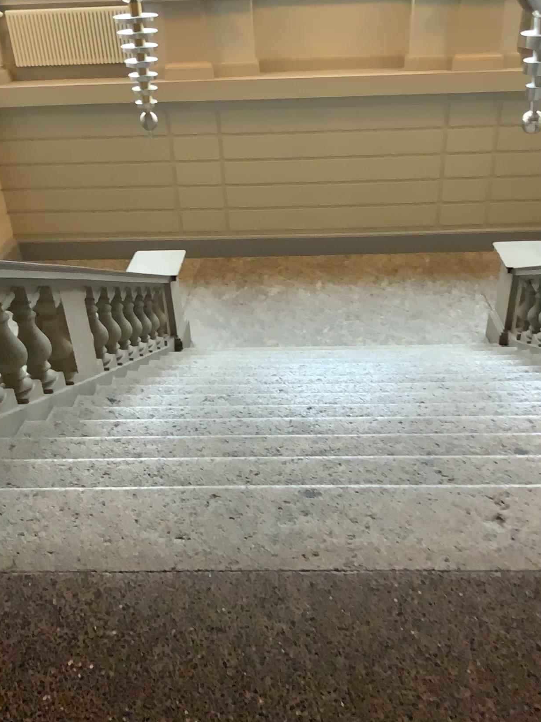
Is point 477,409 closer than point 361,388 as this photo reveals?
Yes

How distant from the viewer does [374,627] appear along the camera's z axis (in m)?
1.70

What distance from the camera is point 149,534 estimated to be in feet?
6.62

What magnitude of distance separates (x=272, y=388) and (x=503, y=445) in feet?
5.46

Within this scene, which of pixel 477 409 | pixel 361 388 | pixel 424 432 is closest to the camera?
pixel 424 432

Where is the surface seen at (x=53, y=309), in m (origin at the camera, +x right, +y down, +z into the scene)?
(-1.18, -0.28, 3.86)

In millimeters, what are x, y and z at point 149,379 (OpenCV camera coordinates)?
(-750, 113, 4381)

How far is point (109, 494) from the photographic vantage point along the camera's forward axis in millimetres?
2284

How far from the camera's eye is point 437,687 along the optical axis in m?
1.55

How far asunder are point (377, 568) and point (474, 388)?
232 cm

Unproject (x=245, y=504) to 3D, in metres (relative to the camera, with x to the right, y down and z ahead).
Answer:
(-0.08, 0.45, 2.22)

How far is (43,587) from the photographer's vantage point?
6.07 ft

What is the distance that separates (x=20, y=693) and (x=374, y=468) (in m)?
1.36

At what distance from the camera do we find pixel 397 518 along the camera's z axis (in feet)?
6.73

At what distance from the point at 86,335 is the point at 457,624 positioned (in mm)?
2984

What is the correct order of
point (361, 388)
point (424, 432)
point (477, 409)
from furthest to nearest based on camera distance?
point (361, 388), point (477, 409), point (424, 432)

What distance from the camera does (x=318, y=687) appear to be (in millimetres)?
1566

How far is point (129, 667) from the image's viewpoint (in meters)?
1.63

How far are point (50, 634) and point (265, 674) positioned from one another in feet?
1.77

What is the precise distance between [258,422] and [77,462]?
37.1 inches

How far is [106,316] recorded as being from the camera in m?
4.91
